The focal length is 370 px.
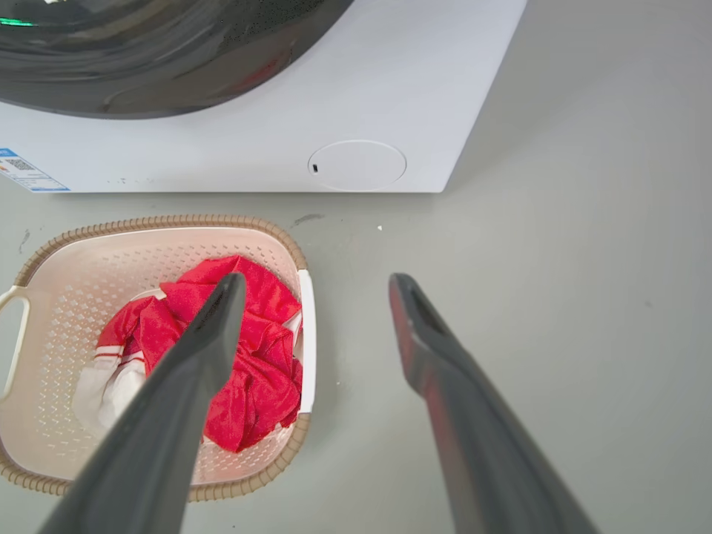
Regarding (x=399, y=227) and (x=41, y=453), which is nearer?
(x=41, y=453)

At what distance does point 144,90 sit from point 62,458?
1.112ft

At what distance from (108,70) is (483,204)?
1.455 feet

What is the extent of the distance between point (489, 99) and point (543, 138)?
3.76 inches

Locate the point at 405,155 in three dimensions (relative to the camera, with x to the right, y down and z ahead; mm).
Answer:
(52, -123, 408)

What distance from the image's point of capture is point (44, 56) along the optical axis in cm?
23.5

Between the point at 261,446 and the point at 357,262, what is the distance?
24.5cm

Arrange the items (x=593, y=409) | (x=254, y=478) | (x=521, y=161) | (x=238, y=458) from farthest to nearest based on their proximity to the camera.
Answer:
1. (x=521, y=161)
2. (x=593, y=409)
3. (x=238, y=458)
4. (x=254, y=478)

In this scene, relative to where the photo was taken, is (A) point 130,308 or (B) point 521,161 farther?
(B) point 521,161

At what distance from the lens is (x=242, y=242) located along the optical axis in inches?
14.59

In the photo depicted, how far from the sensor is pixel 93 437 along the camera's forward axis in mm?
361

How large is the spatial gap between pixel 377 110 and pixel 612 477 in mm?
447

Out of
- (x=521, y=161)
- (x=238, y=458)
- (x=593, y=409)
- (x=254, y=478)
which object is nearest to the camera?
(x=254, y=478)

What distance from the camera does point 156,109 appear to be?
27.6cm

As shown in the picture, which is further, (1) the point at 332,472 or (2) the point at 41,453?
(1) the point at 332,472

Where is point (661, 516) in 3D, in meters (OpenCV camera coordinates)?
(0.312, 0.255, 0.395)

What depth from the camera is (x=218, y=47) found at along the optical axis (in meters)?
0.230

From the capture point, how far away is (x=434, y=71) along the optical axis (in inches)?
11.82

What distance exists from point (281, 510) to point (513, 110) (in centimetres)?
60.8

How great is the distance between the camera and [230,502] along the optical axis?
396 mm

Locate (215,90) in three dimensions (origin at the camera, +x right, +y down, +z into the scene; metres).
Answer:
(-0.104, -0.131, 0.257)

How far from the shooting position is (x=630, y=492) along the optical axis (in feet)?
1.320

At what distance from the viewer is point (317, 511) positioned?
0.393 metres
